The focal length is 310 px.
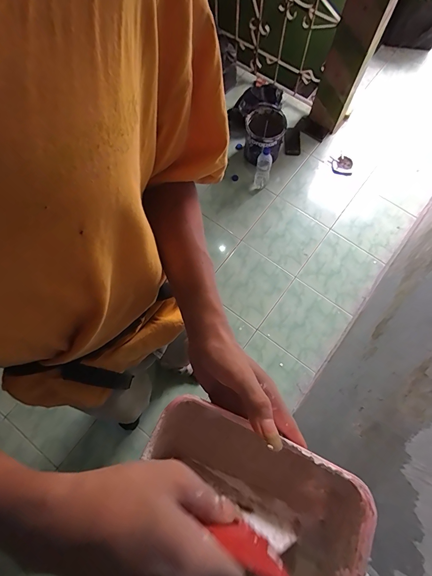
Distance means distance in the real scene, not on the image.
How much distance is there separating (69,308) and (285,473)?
0.855 ft

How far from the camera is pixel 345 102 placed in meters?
1.472

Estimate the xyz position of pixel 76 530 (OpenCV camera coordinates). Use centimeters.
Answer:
(-8.0, 14.0, 18.2)

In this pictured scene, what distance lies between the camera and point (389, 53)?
174.3 cm

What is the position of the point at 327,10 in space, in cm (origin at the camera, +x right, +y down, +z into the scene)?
(43.6, -108.8, 123.1)

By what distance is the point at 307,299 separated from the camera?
1356 millimetres

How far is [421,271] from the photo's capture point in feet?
3.273

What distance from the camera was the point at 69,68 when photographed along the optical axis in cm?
15.9

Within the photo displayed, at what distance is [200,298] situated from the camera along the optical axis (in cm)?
34.1

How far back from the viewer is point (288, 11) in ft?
4.390

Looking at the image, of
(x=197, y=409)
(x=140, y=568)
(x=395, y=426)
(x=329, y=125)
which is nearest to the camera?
(x=140, y=568)

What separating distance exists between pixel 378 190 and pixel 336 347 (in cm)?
81.4

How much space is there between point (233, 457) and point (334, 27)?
1.569 m

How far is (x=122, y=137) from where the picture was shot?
200 millimetres

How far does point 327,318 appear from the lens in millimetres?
1364

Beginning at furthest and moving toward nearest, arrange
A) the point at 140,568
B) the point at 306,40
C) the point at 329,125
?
the point at 329,125, the point at 306,40, the point at 140,568

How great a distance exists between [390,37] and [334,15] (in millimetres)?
856

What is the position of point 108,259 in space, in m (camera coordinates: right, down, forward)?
(-0.084, -0.022, 0.245)

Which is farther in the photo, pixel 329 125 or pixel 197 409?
pixel 329 125

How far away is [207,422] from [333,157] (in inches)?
61.79

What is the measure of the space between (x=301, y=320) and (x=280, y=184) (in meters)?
0.667

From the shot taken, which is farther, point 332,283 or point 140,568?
point 332,283

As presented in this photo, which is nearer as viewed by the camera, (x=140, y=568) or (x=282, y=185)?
(x=140, y=568)
